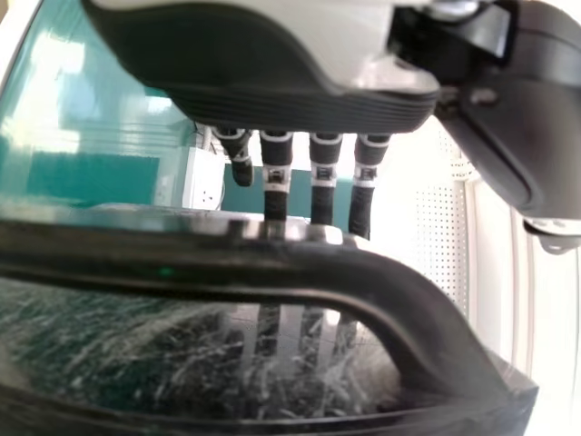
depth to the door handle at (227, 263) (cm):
3.9
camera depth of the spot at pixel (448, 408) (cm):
4.6
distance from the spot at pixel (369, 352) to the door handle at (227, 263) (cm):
3.6
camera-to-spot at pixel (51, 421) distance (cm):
3.4
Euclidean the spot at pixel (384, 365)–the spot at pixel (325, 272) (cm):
2.7
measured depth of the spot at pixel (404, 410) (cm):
4.5
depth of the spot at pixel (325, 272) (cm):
4.1
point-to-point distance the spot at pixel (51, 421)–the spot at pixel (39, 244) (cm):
2.3
